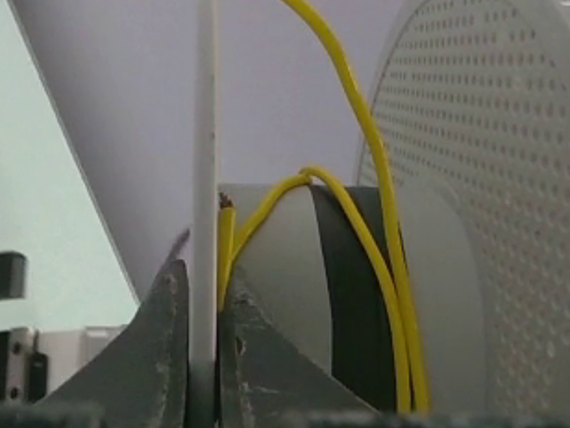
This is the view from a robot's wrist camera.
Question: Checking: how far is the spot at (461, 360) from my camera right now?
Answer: Approximately 6.2 inches

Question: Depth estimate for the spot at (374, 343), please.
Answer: Approximately 6.1 inches

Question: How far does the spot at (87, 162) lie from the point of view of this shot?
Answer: Approximately 38.9 inches

